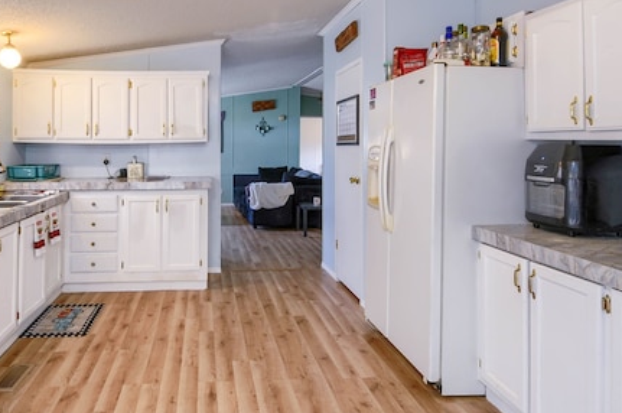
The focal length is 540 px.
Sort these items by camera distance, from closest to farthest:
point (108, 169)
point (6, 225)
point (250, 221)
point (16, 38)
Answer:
point (6, 225), point (16, 38), point (108, 169), point (250, 221)

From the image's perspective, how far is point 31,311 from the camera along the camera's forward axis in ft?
11.7

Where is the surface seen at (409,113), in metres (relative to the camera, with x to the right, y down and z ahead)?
(0.53, -0.51, 3.07)

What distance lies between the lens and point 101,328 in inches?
147

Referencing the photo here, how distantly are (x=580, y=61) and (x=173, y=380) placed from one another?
98.2 inches

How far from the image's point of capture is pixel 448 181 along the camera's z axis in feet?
9.22

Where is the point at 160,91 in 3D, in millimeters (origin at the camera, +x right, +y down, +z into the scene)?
(-1443, -1102, 5099)

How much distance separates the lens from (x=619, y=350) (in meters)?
1.87

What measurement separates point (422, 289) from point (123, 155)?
3.69 meters

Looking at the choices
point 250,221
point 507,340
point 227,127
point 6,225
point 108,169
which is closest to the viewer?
point 507,340

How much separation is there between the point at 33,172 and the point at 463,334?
389 cm

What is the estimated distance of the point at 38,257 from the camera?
3668 mm

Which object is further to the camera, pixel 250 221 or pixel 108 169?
pixel 250 221

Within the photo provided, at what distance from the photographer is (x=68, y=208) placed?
4.58 m

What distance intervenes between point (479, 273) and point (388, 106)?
118 centimetres

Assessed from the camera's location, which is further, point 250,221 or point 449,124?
point 250,221

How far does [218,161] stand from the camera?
5699mm

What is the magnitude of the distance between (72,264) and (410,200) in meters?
3.13

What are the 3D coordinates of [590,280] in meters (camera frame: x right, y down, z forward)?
(0.97, 0.26, 2.00)

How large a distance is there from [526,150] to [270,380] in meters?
1.81

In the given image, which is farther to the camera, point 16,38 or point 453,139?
point 16,38

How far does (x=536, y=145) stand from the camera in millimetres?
2886

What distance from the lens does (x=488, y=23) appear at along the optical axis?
3793 mm
